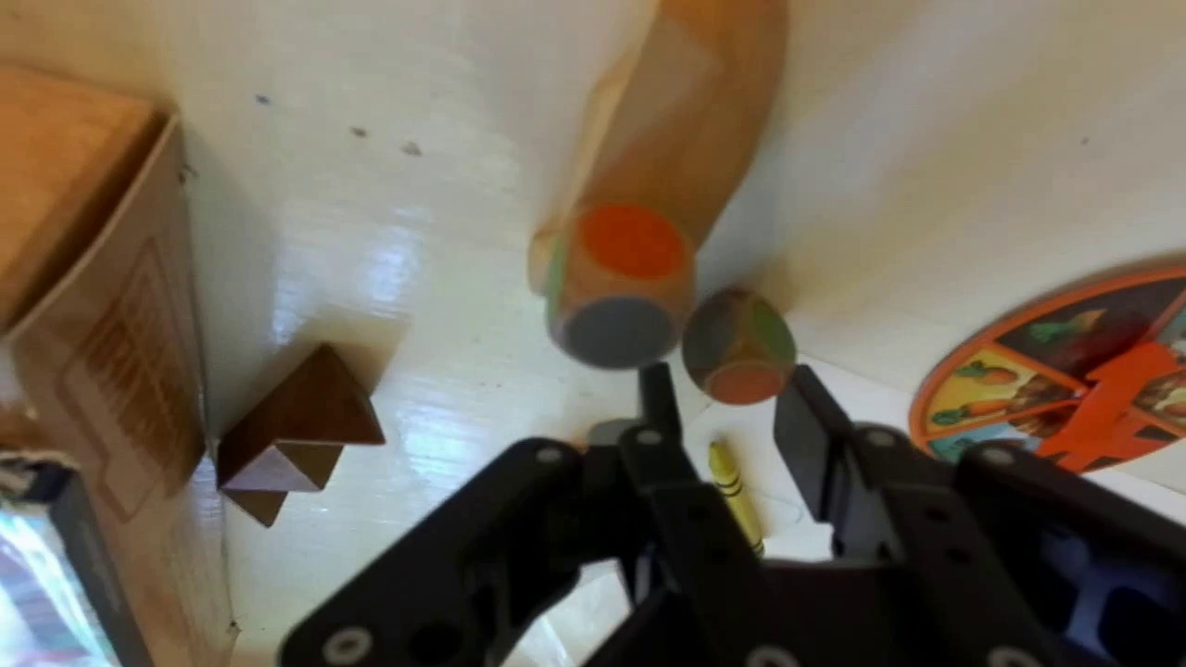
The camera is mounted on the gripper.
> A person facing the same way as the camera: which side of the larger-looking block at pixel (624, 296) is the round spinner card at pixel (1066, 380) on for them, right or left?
right
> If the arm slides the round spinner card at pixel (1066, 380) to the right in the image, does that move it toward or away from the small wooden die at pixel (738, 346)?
away from
